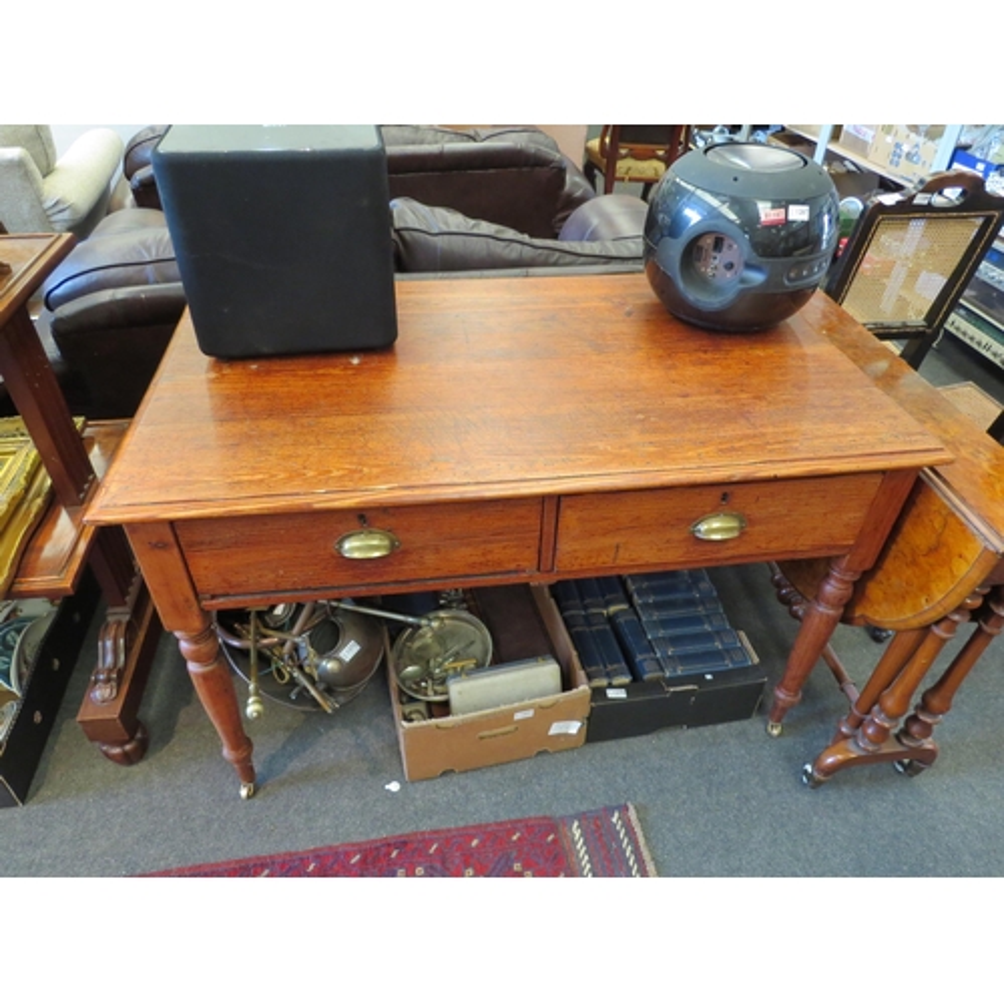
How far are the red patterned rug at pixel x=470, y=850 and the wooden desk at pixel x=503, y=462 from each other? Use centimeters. 69.0 cm
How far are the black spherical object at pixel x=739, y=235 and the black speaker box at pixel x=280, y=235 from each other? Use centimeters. 62.0 cm
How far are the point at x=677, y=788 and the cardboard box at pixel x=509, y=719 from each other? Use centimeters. 32.2 cm
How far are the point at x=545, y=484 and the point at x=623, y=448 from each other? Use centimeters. 12.5 cm
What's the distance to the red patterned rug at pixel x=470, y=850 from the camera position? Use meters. 1.583 m
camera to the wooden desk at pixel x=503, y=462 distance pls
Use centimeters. 125.5 cm
